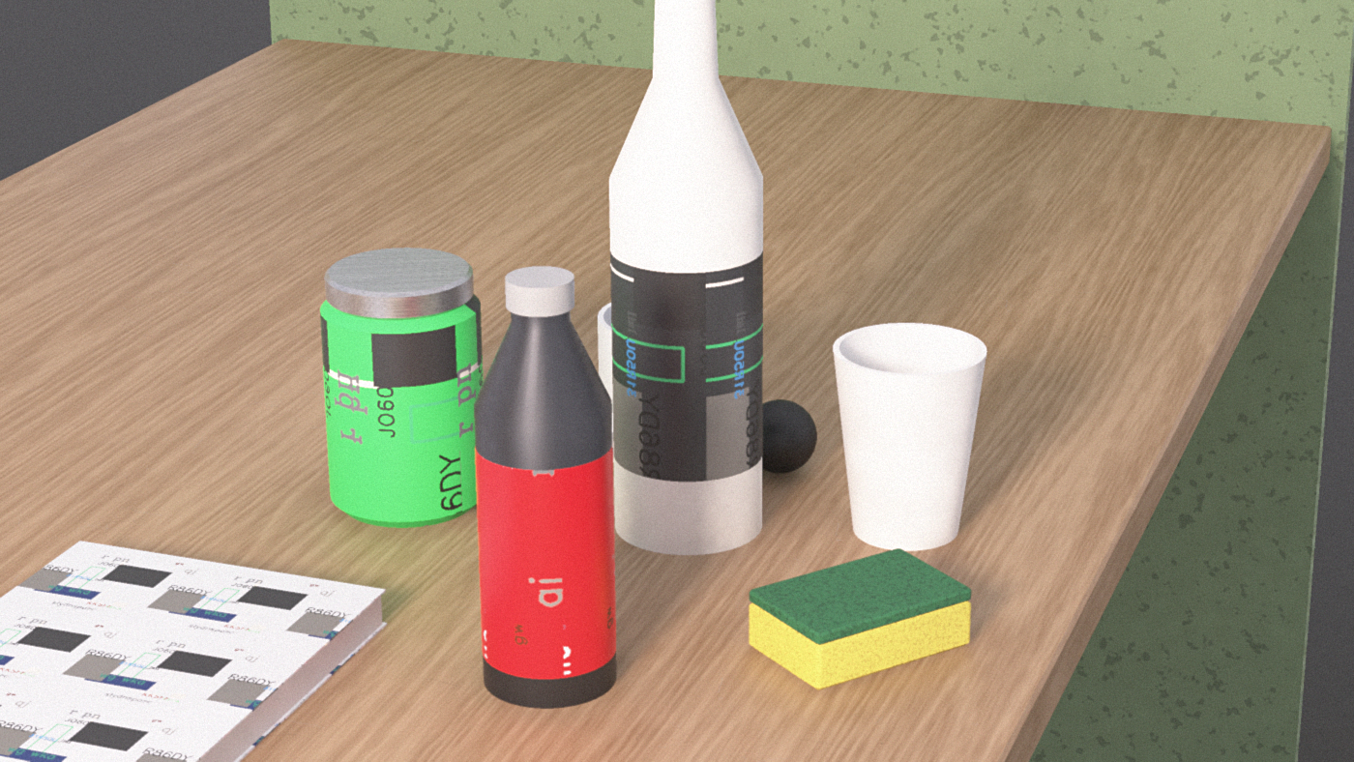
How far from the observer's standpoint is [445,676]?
1.30 m

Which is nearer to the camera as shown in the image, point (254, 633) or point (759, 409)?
point (254, 633)

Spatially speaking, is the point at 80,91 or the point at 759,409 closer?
the point at 759,409

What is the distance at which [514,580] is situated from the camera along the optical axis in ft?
4.10

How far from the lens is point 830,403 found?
1.62 metres

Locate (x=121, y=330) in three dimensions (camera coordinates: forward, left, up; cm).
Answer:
(174.2, 34.3, 3.1)

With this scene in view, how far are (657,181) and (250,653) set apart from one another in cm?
29.7

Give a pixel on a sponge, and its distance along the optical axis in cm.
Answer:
(859, 618), 128.5 cm

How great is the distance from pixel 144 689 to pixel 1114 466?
555mm

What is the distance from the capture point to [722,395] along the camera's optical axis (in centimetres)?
139.6

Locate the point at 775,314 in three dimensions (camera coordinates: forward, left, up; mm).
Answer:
(1760, -61, 41)

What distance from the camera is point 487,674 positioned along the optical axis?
1281 millimetres

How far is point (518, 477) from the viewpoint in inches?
48.41

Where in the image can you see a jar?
(401, 385)

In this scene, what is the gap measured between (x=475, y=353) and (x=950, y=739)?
0.35 meters

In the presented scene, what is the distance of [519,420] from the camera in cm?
122.2

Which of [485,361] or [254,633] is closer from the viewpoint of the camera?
[254,633]

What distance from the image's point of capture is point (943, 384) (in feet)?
4.54

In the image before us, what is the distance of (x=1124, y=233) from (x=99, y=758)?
93.9 centimetres
